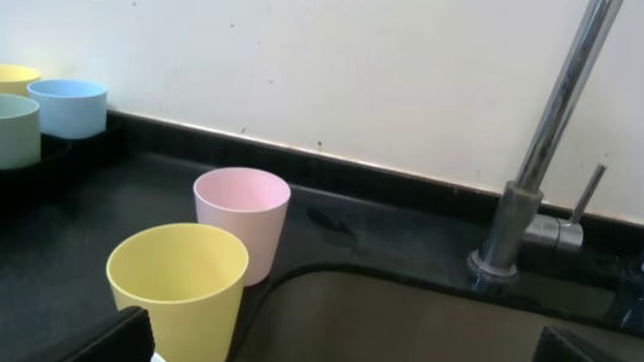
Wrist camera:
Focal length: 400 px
If a divider were set up midway between the tap and the pink cup, which compartment would the tap end up in, from the camera's view: right or left?
right
Of the two upright gridlines in a rule-of-thirds overlay, which one, left or right, is more distant from the tap?
left
If I widen the canvas only on the side opposite where the pink cup lies relative to the gripper, do I extend the right or left edge?
right
Going from the top of the image toward the bottom, which do you get to later: the tap or the pink cup?
the pink cup
